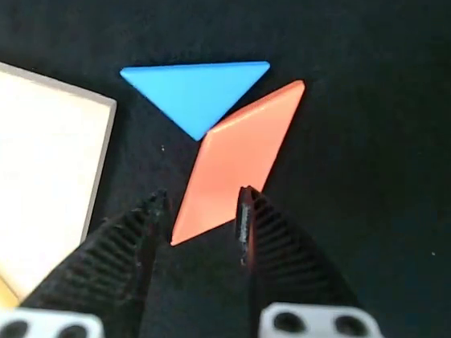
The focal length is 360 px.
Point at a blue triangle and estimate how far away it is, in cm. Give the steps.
Pixel: (195, 91)
Opposite edges: (194, 64), (198, 140)
Span in pixels = sqrt((198 - 194)**2 + (140 - 64)**2) = 76 px
Actual span ~ 2.6 cm
Distance = focal length * actual span / span in pixels = 360 * 2.6 / 76 = 12.3 cm
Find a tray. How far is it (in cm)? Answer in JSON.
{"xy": [22, 160], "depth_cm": 13.8}
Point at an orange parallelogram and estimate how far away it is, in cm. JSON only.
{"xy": [235, 160], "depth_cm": 13.1}
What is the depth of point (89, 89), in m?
0.128
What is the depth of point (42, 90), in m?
0.126
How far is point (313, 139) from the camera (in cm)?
13.2
